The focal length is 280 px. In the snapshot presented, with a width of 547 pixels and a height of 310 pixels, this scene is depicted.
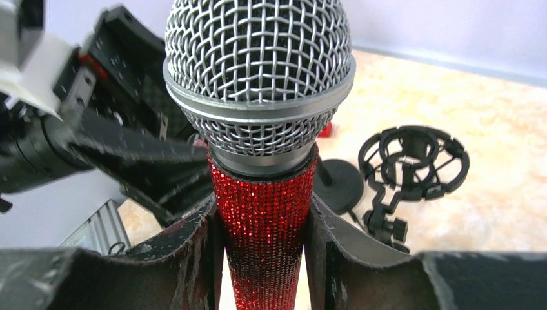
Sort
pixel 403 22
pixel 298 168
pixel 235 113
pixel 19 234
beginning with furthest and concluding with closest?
pixel 19 234, pixel 403 22, pixel 298 168, pixel 235 113

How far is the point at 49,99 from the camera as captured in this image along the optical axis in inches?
6.05

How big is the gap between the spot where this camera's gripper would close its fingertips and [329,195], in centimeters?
33.5

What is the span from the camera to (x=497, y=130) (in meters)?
0.427

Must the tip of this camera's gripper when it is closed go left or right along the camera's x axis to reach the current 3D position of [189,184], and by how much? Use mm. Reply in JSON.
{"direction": "left", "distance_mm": 55}

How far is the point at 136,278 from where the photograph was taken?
0.155 feet

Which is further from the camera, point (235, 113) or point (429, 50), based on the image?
point (429, 50)

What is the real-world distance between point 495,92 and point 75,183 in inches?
36.23

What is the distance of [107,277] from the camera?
44 millimetres

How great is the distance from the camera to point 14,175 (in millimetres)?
206

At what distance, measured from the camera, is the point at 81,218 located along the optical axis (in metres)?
0.740

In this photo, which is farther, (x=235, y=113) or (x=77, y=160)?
(x=77, y=160)

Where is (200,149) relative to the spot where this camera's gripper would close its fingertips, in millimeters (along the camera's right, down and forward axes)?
(-44, -25, 34)

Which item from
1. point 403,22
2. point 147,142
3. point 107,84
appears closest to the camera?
point 147,142

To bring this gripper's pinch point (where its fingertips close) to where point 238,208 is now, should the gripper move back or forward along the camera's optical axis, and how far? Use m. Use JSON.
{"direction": "back", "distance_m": 0.053}

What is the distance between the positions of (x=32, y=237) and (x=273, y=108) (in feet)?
2.892

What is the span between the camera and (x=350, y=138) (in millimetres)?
539

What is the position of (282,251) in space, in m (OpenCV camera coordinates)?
(0.003, 0.038, 0.112)

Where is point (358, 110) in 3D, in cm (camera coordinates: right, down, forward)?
(17.5, -9.6, 57.2)

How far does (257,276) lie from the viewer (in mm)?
123

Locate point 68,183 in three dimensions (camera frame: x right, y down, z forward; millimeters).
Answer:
(-509, 65, 685)

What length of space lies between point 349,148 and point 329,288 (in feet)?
1.523

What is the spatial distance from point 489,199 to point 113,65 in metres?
0.463

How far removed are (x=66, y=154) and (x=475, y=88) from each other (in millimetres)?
592

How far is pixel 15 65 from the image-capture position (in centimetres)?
14.1

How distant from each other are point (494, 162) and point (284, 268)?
16.72 inches
